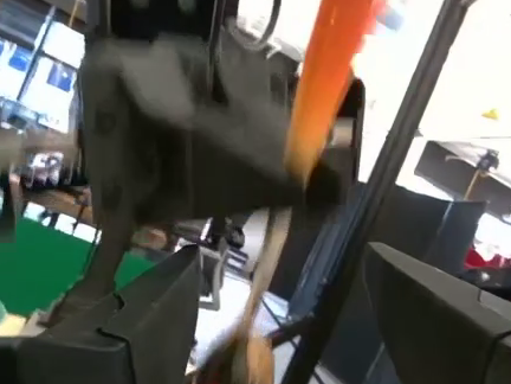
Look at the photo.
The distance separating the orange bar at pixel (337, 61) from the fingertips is 61 millimetres.
